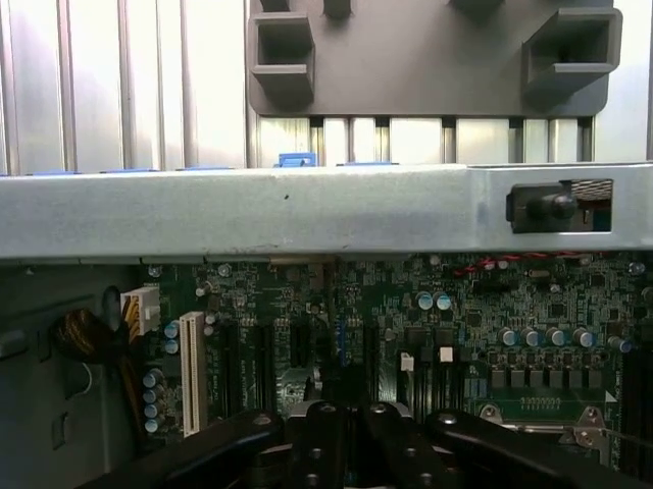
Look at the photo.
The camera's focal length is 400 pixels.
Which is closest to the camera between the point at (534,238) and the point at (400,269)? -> point at (534,238)
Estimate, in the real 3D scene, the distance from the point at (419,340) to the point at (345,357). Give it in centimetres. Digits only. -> 4.3
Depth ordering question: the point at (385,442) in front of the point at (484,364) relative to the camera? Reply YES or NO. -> YES
